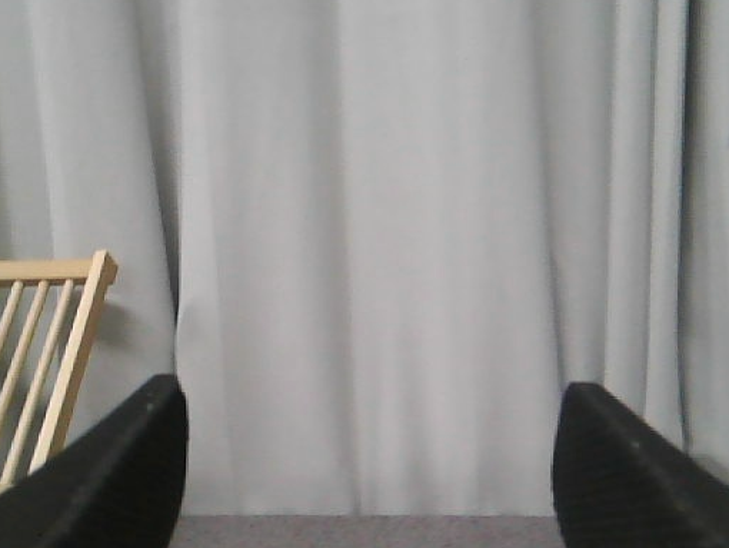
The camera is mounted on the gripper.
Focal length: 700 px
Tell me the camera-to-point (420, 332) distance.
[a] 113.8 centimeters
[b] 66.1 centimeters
[b] 66.1 centimeters
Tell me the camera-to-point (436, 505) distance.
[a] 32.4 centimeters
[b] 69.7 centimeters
[b] 69.7 centimeters
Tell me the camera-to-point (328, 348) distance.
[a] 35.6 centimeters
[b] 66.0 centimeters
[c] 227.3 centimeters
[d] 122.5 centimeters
[b] 66.0 centimeters
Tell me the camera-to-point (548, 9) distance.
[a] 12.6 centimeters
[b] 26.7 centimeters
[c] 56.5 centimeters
[c] 56.5 centimeters
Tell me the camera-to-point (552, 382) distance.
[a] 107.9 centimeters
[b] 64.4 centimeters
[b] 64.4 centimeters
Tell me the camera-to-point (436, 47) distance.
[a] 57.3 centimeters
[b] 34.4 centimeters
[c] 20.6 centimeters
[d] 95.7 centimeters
[a] 57.3 centimeters
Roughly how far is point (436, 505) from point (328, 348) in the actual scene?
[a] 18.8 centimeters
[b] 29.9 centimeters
[a] 18.8 centimeters
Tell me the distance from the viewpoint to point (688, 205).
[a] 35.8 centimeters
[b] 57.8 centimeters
[b] 57.8 centimeters
